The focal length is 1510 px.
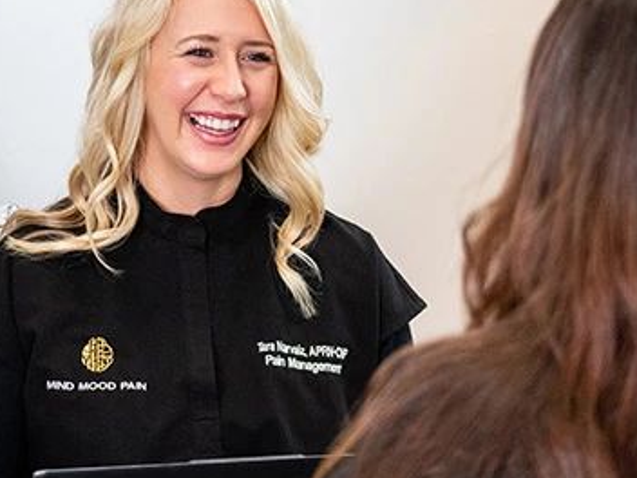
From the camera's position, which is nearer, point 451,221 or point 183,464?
point 183,464

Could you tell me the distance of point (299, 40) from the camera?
203 cm

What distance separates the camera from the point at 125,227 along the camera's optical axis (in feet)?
6.40

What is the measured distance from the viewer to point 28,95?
8.40 feet

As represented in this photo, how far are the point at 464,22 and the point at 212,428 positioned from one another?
1.33 meters

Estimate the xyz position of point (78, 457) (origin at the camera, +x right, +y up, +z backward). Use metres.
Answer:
(-0.30, -0.27, -1.90)

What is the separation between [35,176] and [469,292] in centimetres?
164

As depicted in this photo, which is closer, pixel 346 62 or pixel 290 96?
pixel 290 96

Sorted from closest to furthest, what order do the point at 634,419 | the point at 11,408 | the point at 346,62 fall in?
the point at 634,419, the point at 11,408, the point at 346,62

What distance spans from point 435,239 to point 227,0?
1195 millimetres

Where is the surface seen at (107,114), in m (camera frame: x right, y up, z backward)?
(-0.27, 0.16, -1.96)

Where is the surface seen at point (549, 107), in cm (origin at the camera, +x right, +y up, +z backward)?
(15, 9, -98)

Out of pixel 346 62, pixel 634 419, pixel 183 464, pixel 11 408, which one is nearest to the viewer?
pixel 634 419

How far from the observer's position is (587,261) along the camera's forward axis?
97cm

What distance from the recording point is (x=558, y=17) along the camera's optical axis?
0.99 metres

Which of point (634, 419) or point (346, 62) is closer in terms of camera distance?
point (634, 419)

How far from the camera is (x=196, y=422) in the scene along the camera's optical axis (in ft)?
6.33

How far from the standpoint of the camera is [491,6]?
9.94ft

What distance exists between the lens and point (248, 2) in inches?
78.3

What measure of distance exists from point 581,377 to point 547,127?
0.16 m

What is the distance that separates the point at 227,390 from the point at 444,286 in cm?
122

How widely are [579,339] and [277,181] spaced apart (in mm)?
1147

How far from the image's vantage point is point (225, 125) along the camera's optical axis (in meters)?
1.97
